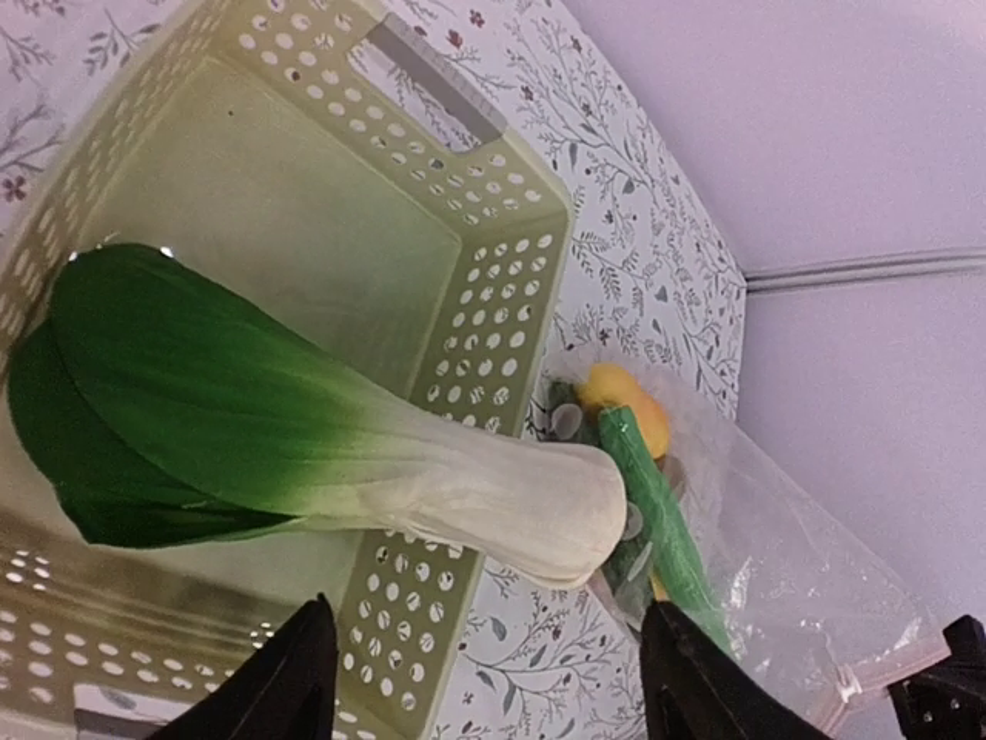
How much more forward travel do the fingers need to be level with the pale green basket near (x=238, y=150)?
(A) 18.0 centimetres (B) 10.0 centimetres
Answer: A
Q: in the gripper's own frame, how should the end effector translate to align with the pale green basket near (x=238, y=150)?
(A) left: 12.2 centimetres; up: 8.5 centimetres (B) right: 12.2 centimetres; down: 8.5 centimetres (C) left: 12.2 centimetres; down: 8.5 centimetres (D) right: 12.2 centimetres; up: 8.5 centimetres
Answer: A
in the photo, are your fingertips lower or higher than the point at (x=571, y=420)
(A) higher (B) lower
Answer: B
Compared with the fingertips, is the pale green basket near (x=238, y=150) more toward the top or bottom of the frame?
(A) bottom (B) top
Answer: B
